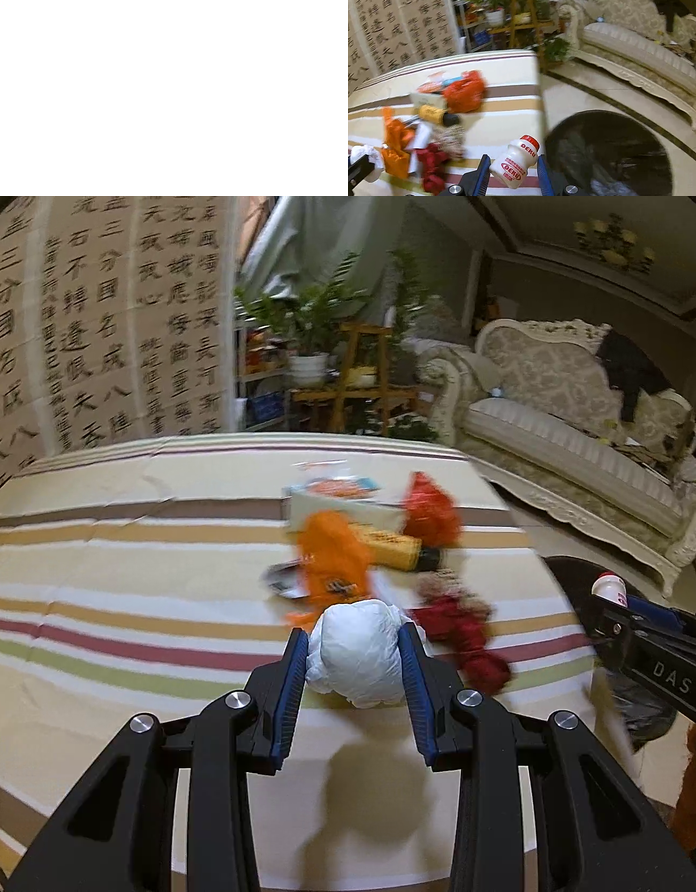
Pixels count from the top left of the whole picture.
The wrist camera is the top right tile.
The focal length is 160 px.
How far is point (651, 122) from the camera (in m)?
0.920
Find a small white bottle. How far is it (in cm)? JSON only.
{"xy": [515, 164], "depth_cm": 10.3}
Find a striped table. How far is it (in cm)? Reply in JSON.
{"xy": [509, 82], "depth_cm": 27.7}
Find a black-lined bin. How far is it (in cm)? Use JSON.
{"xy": [617, 160], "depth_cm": 31.6}
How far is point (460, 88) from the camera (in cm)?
21.0
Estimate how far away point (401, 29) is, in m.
0.676
